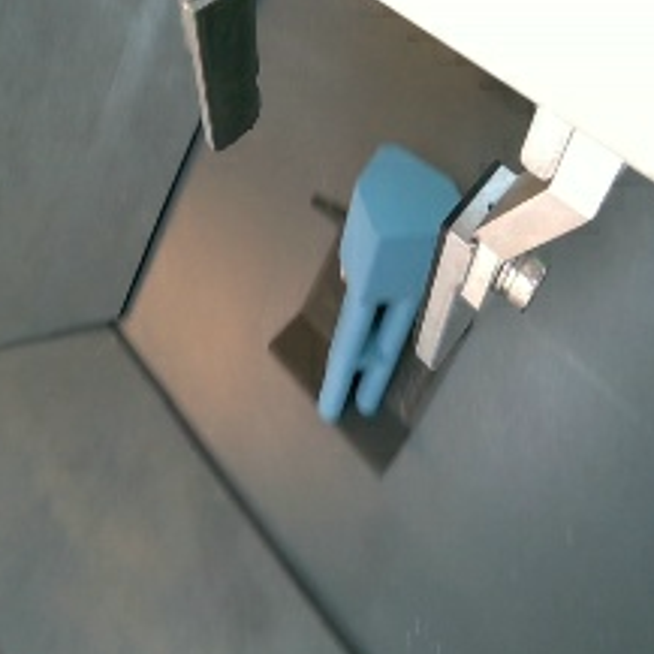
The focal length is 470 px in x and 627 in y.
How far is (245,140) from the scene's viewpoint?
0.431 meters

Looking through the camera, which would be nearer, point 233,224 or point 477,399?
point 477,399

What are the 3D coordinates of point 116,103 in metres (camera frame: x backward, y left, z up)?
(-0.421, 0.197, 0.156)

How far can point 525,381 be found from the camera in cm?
34.6

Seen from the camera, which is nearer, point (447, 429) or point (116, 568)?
point (447, 429)

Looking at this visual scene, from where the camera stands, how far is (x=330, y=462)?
409mm

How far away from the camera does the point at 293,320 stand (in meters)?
0.401

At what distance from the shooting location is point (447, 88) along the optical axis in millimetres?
361

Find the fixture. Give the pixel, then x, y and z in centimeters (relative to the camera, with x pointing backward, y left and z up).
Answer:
(345, 381), at (-33.0, -1.2, -2.8)

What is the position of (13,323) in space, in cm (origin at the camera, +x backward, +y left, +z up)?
(-47.0, 32.7, 0.2)

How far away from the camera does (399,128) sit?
1.233 ft

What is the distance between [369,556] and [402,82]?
0.956ft

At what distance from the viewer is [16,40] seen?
386 millimetres

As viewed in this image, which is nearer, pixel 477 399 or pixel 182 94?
pixel 477 399

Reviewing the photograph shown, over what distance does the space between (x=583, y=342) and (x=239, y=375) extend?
28.2 cm

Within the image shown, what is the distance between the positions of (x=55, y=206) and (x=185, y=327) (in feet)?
0.502

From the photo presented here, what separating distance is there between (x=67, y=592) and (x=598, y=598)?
1.345ft

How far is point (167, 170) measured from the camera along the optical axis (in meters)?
0.451
